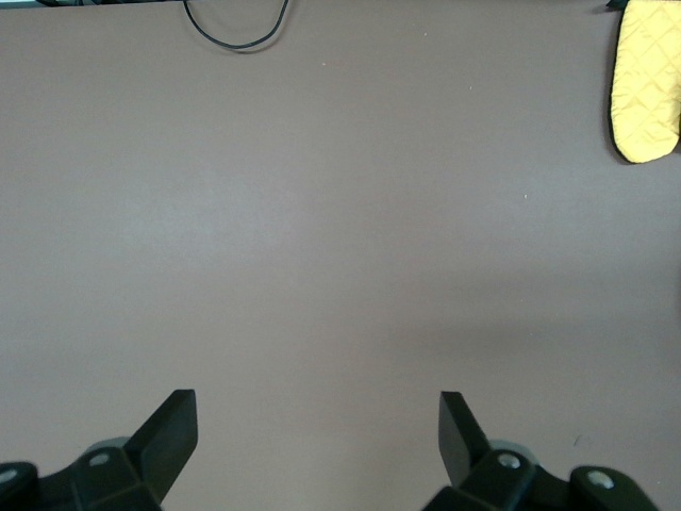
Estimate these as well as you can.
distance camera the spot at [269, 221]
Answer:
Roughly 61.8 centimetres
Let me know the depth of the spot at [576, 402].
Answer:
Roughly 62.2 centimetres
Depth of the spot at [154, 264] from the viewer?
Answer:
Roughly 62.3 centimetres
